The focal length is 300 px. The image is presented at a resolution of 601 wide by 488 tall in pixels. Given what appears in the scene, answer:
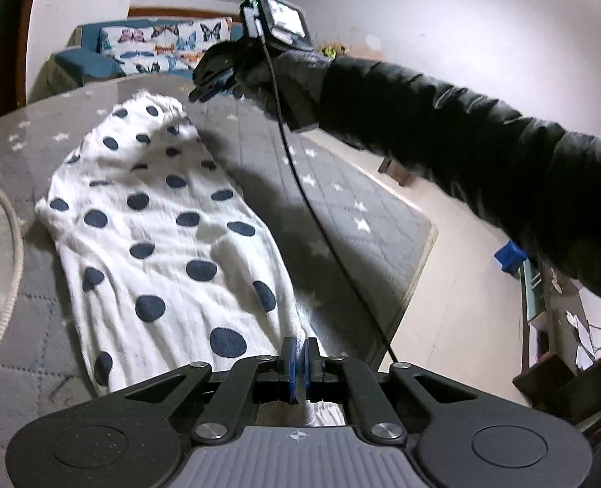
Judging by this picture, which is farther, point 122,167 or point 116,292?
point 122,167

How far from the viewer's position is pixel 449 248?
6.022ft

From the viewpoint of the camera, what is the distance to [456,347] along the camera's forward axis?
121.8 centimetres

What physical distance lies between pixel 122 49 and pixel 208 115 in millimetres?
1719

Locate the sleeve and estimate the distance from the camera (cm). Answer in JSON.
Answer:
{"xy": [459, 125], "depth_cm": 21.7}

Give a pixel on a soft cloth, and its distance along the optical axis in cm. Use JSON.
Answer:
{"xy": [164, 234], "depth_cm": 22.7}

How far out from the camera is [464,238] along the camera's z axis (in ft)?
6.619

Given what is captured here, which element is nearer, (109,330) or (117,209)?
(109,330)

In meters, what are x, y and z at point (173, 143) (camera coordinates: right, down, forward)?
(-0.155, -0.126, 0.331)

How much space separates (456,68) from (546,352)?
2.409 meters

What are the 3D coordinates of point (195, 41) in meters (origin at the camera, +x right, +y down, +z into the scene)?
(-0.787, -1.570, 1.810)

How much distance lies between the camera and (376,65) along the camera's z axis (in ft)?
0.838

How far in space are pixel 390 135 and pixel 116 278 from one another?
25.9cm

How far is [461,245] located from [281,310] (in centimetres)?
208.6

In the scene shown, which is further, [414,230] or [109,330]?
[414,230]

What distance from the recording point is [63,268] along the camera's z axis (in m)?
0.169

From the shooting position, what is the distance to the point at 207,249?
22.5cm

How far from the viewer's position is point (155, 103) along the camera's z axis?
1.277 ft

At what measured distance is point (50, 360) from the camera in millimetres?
133
